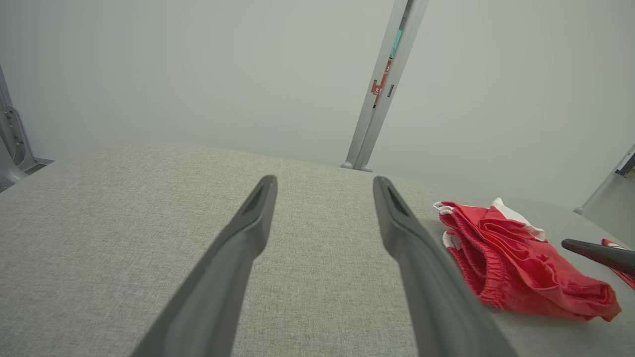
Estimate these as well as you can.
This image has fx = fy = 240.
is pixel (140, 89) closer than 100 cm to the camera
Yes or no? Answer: Yes.
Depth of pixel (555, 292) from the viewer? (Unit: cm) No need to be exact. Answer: 20 cm.
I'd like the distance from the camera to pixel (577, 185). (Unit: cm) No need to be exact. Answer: 89 cm.
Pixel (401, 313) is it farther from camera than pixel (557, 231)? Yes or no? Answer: No.
